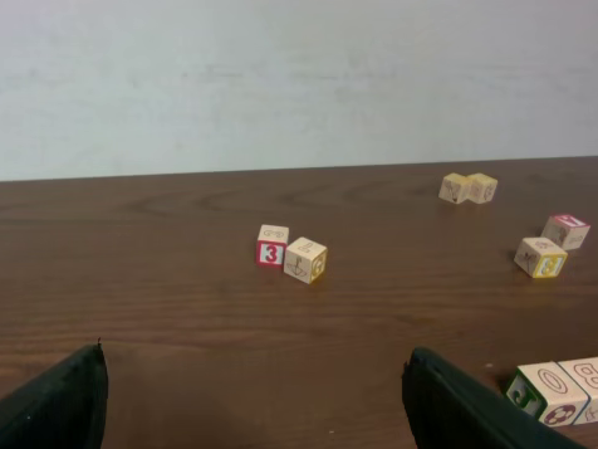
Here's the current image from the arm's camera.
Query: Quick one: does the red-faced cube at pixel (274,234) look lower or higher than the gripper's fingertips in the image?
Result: The red-faced cube at pixel (274,234) is higher in the image.
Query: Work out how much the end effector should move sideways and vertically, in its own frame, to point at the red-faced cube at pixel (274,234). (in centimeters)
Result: You'd move 1.8 cm to the right and 11.9 cm down.
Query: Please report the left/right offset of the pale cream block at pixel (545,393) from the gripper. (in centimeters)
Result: It's 18.6 cm to the right.
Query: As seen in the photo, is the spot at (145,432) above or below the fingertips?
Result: In the photo, the spot at (145,432) is below the fingertips.
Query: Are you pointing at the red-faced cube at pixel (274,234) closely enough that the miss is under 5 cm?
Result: nope
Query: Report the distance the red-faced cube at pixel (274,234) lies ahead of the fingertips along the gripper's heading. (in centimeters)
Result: Roughly 29.5 cm.
